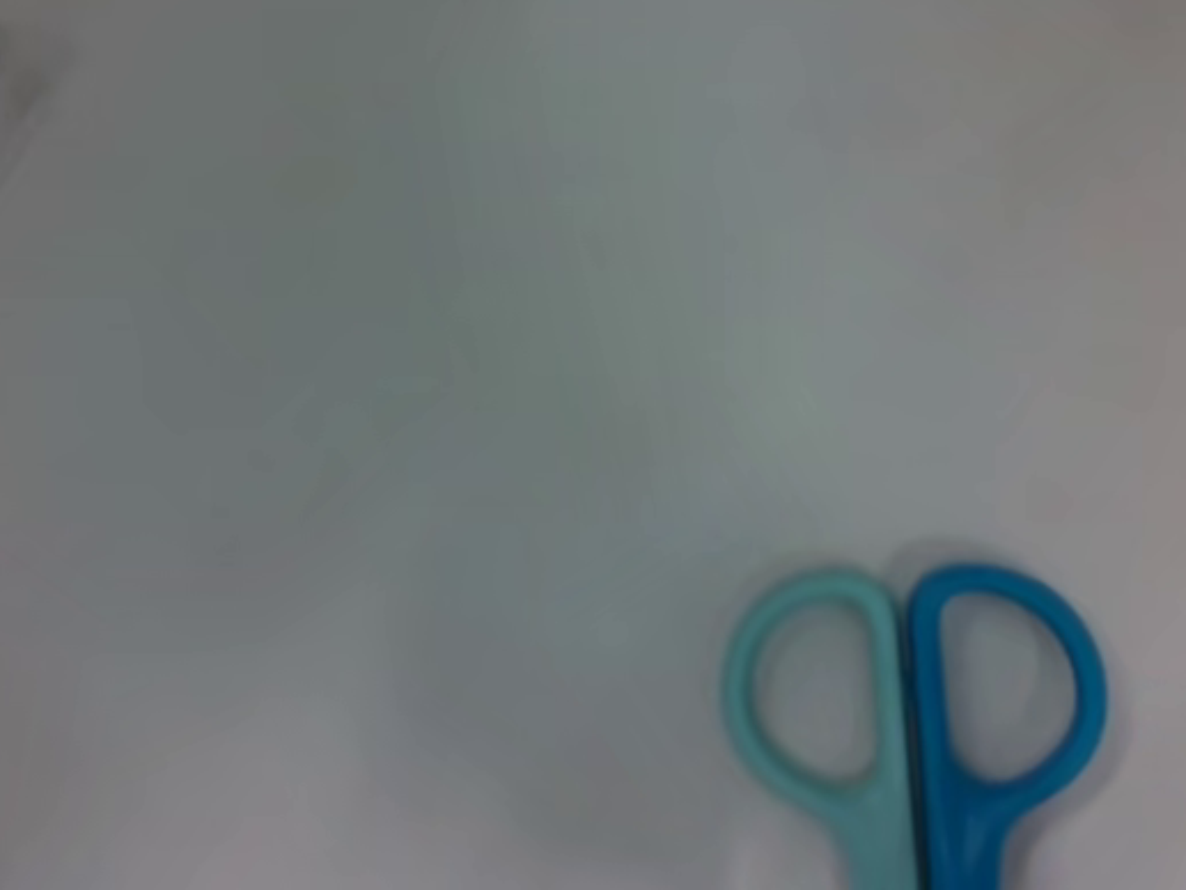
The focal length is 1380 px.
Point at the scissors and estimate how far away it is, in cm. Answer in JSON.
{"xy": [918, 822], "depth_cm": 20.1}
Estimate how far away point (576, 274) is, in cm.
22.0
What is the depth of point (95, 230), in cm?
23.2
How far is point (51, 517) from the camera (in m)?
0.226
